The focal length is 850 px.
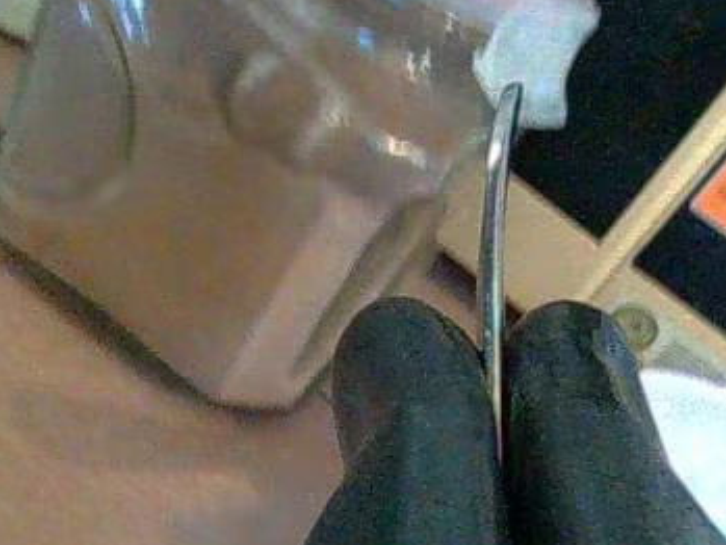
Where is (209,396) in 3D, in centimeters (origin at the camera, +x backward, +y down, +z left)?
(-24.2, 3.6, 4.4)

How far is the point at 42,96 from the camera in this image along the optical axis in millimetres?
225

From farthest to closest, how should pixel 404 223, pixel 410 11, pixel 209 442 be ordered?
pixel 209 442, pixel 404 223, pixel 410 11

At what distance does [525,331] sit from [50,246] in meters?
0.180

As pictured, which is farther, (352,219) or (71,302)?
(71,302)

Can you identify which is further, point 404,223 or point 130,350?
point 130,350

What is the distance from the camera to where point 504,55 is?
0.660 ft

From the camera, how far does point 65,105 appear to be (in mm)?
222

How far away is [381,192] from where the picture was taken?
0.666ft

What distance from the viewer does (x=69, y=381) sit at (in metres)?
0.242

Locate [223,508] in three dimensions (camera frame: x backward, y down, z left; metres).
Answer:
(-0.232, 0.066, 0.038)

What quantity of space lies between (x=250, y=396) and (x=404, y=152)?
0.086m

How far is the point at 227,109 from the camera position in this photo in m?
0.203

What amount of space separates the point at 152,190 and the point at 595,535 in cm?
17.9

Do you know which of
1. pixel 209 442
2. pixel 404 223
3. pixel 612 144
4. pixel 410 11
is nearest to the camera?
pixel 410 11

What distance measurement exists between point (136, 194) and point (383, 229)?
0.214 ft

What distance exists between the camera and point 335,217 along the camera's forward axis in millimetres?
206

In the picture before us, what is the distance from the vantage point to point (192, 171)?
213mm

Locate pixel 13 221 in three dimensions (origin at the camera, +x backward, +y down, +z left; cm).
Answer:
(-24.4, -1.4, 9.8)

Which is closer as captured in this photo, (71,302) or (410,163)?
(410,163)

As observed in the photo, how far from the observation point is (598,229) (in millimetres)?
317

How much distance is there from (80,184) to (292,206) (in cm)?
6.2

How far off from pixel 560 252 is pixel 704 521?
0.883 ft
